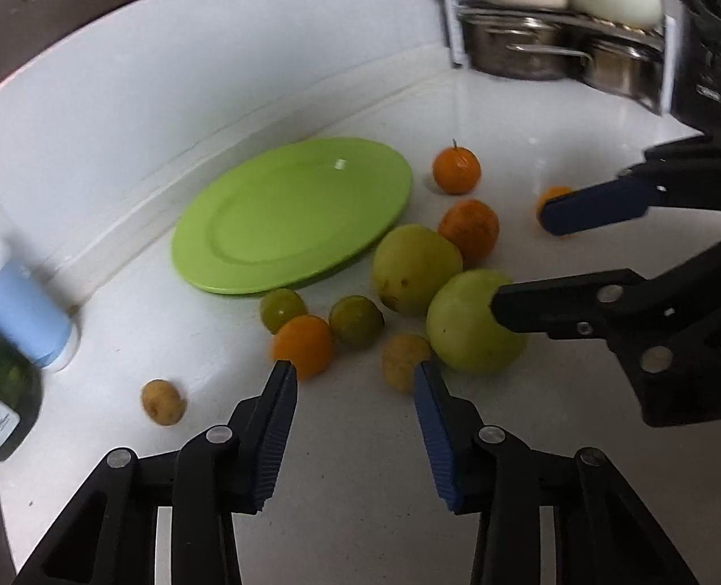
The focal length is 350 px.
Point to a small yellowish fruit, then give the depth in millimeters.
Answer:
(403, 361), 160 millimeters

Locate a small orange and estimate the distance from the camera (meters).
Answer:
(303, 345), 0.176 meters

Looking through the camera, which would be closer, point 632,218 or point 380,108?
point 632,218

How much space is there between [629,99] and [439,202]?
48.9 centimetres

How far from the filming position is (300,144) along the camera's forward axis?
1.183ft

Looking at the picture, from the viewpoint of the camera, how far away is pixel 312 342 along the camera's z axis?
0.178 metres

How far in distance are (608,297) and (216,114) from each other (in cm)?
40.0

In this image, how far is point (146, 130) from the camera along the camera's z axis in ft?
0.932

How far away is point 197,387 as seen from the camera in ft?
0.653

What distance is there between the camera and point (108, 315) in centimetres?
26.7

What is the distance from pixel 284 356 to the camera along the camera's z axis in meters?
0.174

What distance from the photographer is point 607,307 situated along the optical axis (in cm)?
7.5

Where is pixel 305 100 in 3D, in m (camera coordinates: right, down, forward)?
(-0.071, -0.248, 0.398)

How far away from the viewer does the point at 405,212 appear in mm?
273

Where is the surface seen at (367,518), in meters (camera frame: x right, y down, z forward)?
(0.003, 0.102, 0.134)

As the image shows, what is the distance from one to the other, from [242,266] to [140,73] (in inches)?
9.44

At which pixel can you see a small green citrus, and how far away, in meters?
(356, 322), 0.184 meters

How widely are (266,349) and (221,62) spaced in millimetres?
320

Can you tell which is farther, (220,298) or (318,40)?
(318,40)

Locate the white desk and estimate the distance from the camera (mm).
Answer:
(359,548), 124 mm

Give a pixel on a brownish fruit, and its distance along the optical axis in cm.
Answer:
[163,402], 17.2 cm

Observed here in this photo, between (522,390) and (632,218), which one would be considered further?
(522,390)
